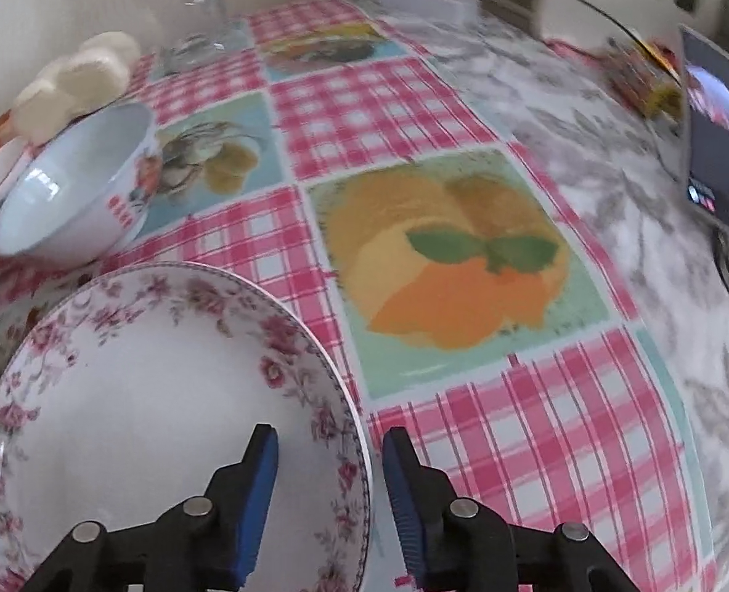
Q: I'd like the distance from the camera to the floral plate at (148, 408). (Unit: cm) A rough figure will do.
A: 13 centimetres
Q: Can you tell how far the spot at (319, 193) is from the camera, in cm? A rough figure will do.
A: 19 centimetres
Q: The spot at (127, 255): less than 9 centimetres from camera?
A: no
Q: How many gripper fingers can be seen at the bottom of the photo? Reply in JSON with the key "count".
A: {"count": 2}
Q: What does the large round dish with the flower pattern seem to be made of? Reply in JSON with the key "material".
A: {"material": "ceramic"}
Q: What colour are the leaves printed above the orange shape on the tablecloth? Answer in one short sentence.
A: The printed leaves are green.
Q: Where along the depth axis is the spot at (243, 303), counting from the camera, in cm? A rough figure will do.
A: 13 centimetres
